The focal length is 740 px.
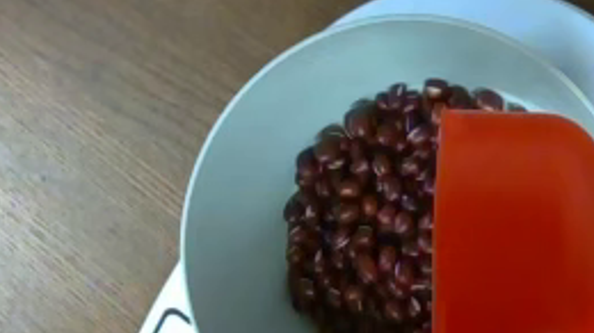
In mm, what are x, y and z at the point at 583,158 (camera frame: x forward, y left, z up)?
(114, -46, 1)

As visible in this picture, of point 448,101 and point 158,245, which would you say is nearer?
point 448,101

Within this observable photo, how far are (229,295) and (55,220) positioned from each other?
0.448 feet

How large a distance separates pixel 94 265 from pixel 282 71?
0.514 ft

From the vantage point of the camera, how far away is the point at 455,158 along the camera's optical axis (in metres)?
0.117

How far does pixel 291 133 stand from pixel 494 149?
0.358 feet

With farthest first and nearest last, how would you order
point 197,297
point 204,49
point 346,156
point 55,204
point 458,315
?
point 55,204
point 204,49
point 346,156
point 197,297
point 458,315

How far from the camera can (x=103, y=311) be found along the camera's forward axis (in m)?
0.317

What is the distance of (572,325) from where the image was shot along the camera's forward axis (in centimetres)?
10.6

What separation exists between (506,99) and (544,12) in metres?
0.031

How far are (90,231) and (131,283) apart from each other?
1.08 inches

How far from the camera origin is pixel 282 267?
23.4cm

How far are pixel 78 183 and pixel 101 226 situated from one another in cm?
2.0

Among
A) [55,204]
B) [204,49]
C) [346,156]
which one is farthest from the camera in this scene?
[55,204]

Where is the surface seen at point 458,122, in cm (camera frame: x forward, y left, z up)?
(12.3, -2.7, 0.8)

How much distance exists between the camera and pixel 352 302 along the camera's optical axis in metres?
0.225

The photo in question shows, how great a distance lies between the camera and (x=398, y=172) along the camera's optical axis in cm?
21.9

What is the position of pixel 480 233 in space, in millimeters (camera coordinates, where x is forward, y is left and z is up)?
(110, -28, -10)

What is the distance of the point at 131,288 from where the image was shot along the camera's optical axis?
1.024ft

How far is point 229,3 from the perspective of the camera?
0.973 ft

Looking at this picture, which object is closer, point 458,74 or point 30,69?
point 458,74

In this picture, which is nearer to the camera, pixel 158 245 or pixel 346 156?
pixel 346 156

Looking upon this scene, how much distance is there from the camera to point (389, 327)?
0.224m
